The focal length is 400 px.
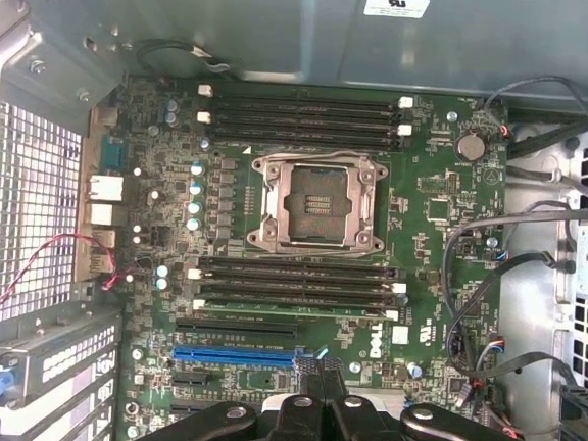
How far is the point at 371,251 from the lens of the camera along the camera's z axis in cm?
30.5

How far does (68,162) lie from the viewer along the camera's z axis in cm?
26.2

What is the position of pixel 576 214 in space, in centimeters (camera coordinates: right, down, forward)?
(17.2, -0.3, 24.1)

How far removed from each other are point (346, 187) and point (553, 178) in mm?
172

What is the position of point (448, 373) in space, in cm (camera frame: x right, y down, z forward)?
(11.8, 11.7, 30.4)

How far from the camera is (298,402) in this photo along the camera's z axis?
0.098 metres

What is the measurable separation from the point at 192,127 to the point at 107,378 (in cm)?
19.6

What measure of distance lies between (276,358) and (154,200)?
152mm

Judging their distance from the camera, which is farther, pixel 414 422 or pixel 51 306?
pixel 51 306

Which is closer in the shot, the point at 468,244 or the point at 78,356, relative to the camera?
the point at 78,356

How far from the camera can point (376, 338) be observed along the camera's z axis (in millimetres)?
305

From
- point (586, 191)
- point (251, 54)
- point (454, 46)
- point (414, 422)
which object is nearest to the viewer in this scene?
point (414, 422)

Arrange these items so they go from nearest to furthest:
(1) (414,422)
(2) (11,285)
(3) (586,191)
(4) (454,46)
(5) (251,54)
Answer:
(1) (414,422)
(2) (11,285)
(4) (454,46)
(5) (251,54)
(3) (586,191)

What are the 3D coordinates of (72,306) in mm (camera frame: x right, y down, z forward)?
(-150, 59, 273)

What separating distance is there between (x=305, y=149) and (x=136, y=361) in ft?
0.684

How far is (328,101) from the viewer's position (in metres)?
0.310

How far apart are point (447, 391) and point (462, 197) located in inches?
5.88

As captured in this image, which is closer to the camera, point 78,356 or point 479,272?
point 78,356

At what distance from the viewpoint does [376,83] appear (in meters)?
0.303

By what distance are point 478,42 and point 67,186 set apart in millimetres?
269

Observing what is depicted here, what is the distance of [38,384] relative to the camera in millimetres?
207

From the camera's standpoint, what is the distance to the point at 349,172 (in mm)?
306

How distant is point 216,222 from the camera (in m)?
0.308
